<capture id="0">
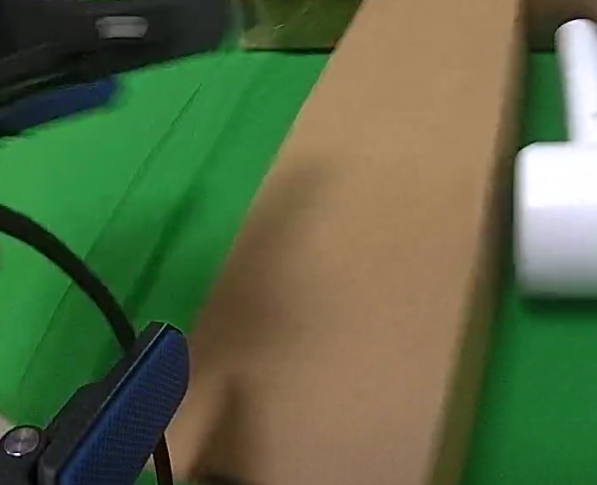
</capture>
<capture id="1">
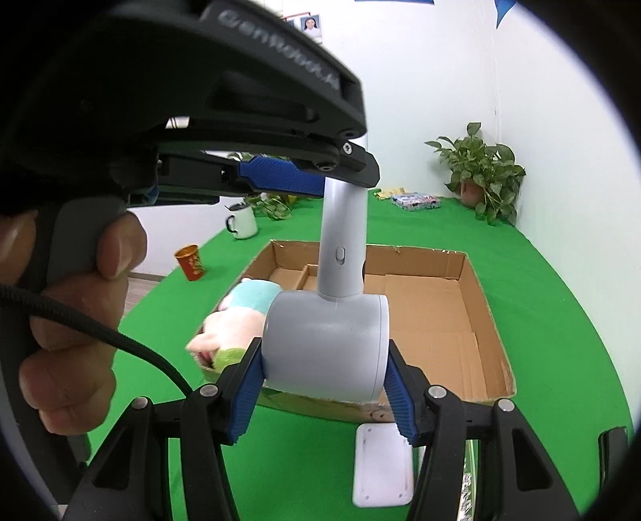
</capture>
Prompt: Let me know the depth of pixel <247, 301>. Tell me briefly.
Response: It's 363 mm away.

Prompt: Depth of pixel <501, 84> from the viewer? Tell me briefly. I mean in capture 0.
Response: Around 187 mm.

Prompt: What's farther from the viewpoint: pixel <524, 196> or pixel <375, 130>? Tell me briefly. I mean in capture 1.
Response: Pixel <375, 130>, it's more distant.

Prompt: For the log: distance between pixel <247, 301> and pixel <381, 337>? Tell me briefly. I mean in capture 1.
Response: About 295 mm, straight-line.

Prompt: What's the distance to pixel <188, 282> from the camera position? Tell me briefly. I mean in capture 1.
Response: Its depth is about 630 mm.

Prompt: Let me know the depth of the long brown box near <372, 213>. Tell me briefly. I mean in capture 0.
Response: It's about 170 mm away.

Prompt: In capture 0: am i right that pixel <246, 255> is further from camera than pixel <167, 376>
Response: Yes

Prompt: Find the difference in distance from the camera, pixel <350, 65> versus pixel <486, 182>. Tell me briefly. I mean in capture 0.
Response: Depth difference is 59 mm.

